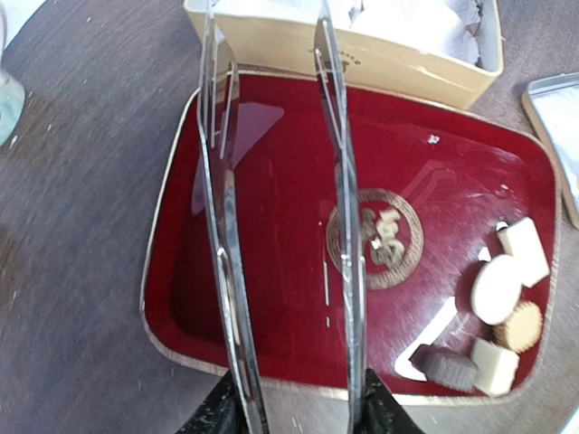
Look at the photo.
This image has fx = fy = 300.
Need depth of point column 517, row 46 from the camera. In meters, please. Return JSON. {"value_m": 0.183}
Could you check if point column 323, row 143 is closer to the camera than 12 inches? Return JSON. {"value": true}
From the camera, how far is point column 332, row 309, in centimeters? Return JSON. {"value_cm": 16.2}
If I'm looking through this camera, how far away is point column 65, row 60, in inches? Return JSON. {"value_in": 7.9}
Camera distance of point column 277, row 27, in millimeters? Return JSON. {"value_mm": 141}
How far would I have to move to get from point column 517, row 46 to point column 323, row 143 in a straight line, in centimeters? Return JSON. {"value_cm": 20.3}
